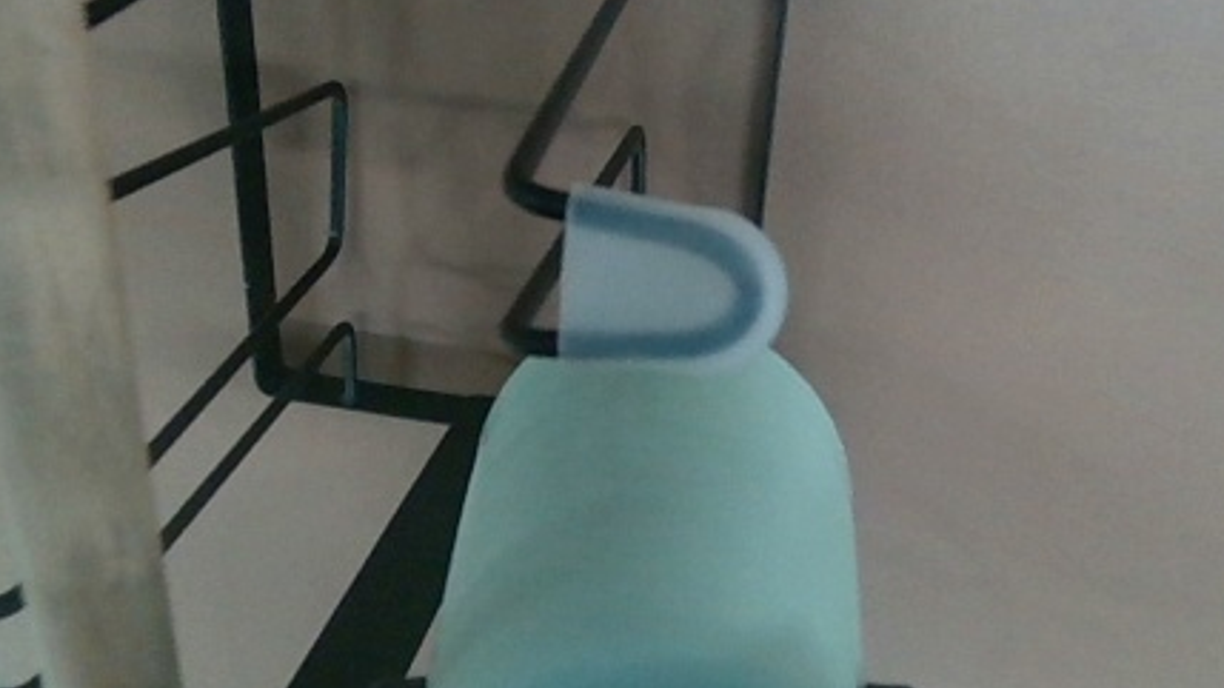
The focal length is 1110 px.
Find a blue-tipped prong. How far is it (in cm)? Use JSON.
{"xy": [671, 281], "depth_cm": 12.1}
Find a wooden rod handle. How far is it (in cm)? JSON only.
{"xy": [12, 218], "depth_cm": 9.7}
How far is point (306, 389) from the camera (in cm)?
30.7
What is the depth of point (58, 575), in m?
0.114
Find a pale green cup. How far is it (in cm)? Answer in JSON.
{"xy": [634, 646], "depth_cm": 12.7}
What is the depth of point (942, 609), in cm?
32.4
